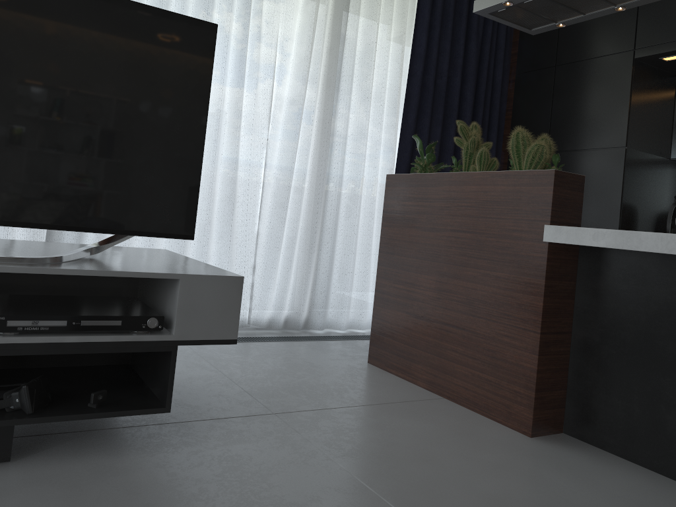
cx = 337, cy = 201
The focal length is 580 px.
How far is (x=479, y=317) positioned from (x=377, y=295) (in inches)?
27.7

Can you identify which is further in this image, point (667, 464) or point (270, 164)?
point (270, 164)

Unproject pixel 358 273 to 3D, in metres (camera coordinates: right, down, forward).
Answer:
(0.13, 0.47, 3.82)

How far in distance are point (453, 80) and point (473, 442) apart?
8.96 feet

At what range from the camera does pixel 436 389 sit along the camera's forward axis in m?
2.51

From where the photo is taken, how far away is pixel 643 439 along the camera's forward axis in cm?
191

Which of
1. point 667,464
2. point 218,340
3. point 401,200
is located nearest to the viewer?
point 218,340

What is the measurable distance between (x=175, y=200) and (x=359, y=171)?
2.02 metres

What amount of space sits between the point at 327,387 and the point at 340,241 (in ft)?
4.59

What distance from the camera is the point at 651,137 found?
12.0 feet

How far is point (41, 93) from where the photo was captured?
163cm

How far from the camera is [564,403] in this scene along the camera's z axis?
7.10 ft

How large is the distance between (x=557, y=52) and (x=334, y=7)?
5.22ft

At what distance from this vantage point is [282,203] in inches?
136

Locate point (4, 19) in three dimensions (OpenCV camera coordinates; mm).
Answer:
(-904, -493, 1579)

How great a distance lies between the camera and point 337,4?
367 centimetres

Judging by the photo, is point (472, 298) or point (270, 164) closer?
point (472, 298)

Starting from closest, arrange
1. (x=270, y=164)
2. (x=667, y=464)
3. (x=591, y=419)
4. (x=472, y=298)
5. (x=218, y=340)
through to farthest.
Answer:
(x=218, y=340)
(x=667, y=464)
(x=591, y=419)
(x=472, y=298)
(x=270, y=164)

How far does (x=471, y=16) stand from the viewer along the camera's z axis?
419 centimetres

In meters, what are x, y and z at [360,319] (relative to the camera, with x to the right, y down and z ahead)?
(0.15, 0.77, 3.79)

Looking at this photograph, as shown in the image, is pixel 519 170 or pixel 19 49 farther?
pixel 519 170

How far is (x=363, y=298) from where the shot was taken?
380cm

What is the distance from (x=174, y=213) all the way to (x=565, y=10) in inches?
81.9
